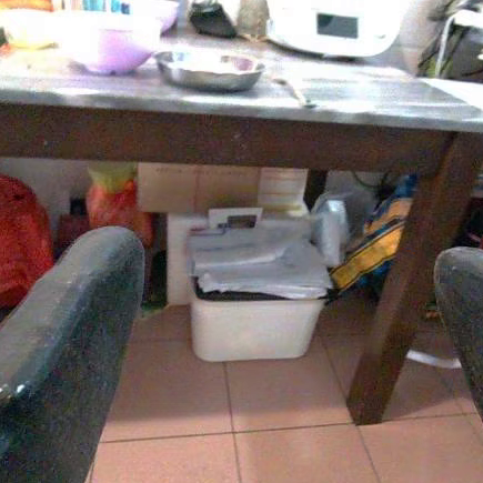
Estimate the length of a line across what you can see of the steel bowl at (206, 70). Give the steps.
Actual size: about 13.1 cm
Endpoints: (158, 65), (260, 76)
Size in pixels = sqrt((260 - 158)^2 + (76 - 65)^2) = 103 px
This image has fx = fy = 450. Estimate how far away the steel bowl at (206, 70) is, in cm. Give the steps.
Distance from the camera = focal length * actual size / size in pixels = 450 * 13.1 / 103 = 57.2 cm
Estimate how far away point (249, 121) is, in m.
0.550
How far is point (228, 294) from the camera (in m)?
0.991
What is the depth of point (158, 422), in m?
0.968
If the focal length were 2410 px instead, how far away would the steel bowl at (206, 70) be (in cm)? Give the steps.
Distance from the camera = focal length * actual size / size in pixels = 2410 * 13.1 / 103 = 306.5 cm
